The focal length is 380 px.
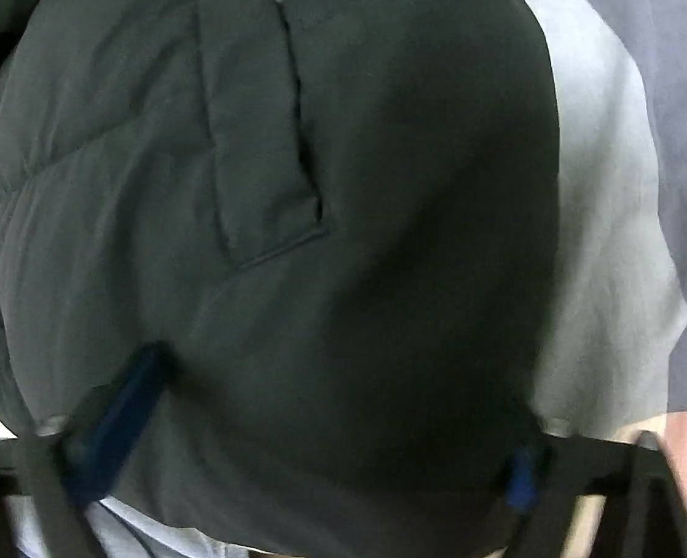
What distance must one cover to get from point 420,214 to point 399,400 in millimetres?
39

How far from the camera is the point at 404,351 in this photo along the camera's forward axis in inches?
3.05

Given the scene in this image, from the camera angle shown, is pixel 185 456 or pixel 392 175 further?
pixel 185 456

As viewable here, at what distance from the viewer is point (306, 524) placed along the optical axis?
0.086 meters

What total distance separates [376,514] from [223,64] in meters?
0.117

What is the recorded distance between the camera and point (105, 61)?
9.0 centimetres

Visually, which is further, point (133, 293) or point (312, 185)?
point (133, 293)

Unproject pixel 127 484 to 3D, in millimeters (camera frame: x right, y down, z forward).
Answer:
(-78, 80, 110)

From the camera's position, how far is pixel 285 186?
0.074 m

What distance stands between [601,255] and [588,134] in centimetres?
3.1

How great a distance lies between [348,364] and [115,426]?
55 millimetres

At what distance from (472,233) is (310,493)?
72mm

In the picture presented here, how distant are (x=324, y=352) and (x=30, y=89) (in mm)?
174

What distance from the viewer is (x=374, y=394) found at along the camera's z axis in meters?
0.078

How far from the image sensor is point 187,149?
84 millimetres

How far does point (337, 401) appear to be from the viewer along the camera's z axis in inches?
3.12

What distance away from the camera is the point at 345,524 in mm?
83

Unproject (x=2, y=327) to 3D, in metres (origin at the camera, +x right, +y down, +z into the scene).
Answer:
(-0.203, 0.036, 0.158)

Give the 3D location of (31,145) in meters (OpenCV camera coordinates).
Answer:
(-0.131, -0.054, 0.111)

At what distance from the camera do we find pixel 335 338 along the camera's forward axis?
0.256ft
